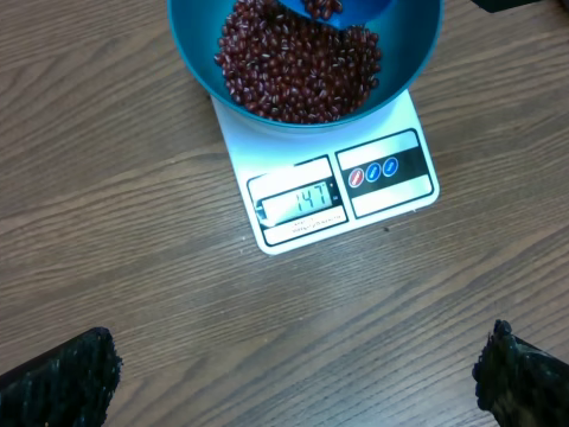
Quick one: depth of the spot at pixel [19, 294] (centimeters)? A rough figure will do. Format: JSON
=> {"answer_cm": 32}
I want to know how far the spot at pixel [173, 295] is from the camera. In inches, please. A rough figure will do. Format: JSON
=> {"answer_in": 12}
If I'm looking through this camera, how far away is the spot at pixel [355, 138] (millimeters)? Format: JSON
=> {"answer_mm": 302}
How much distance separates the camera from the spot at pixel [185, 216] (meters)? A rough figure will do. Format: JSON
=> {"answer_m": 0.32}
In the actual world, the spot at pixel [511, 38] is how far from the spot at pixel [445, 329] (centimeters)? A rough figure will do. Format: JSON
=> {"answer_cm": 26}
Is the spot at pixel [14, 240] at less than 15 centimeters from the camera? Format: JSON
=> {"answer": false}
